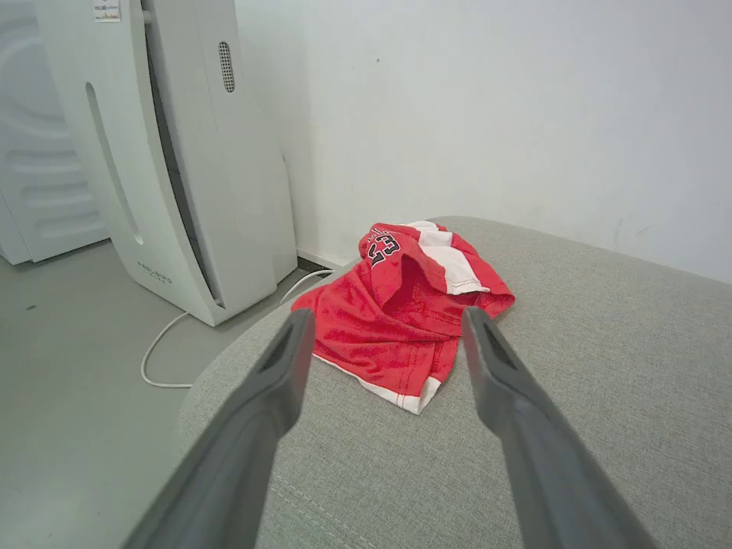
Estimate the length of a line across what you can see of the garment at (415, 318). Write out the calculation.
Actual size ≈ 12.4 cm
Opposite edges: (354, 267), (456, 353)
Apparent size = sqrt((456 - 354)^2 + (353 - 267)^2) = 133 px
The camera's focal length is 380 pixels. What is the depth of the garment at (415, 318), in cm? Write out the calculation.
Depth = focal length * actual size / apparent size = 380 * 12.4 / 133 = 35.4 cm
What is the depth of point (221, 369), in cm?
35.0
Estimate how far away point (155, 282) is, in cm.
100.2
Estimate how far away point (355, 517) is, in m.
0.232
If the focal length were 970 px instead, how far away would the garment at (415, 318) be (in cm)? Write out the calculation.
Depth = focal length * actual size / apparent size = 970 * 12.4 / 133 = 90.4 cm
